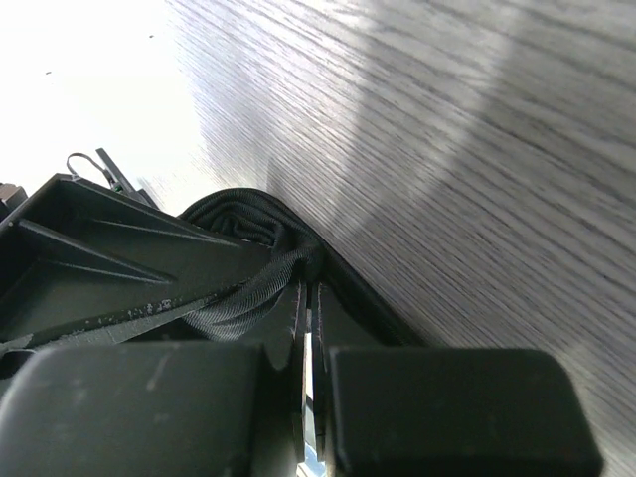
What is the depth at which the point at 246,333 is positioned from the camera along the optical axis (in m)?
0.089

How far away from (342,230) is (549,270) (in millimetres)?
65

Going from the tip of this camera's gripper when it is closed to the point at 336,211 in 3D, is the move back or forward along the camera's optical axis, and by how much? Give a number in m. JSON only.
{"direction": "back", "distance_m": 0.028}

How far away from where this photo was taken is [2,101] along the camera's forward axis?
0.629m

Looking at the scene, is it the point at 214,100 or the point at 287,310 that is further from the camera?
the point at 214,100

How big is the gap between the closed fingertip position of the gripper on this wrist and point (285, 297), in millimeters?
32

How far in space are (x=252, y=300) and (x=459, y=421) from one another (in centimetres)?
10.8

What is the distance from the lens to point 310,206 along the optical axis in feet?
0.438

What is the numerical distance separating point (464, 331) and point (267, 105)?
0.087 m

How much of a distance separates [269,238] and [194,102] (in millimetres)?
75

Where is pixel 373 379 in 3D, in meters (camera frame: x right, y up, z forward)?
(0.005, -0.012, 0.033)

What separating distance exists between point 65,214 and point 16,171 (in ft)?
2.394

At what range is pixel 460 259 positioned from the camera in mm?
88

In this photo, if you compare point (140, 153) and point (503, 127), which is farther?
point (140, 153)

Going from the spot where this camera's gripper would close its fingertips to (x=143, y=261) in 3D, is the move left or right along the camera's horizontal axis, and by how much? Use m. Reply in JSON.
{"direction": "left", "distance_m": 0.056}

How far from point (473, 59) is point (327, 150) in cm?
5.2

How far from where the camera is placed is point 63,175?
0.447ft

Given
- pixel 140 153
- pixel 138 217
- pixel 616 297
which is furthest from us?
pixel 140 153

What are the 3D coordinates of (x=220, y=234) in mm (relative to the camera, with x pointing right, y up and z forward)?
(-36, 1, 141)

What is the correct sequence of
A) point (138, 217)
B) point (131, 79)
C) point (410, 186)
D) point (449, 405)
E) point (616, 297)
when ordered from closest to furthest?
point (449, 405)
point (616, 297)
point (410, 186)
point (138, 217)
point (131, 79)

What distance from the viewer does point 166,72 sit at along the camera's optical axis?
178mm

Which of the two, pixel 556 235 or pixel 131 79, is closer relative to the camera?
pixel 556 235

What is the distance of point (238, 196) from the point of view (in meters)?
0.150

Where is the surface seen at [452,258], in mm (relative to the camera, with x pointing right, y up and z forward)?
(31, -5, 90)

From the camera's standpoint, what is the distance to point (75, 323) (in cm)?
10.8

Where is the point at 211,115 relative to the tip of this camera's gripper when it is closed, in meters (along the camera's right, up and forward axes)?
(-0.043, 0.069, 0.014)

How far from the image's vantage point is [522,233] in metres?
0.071
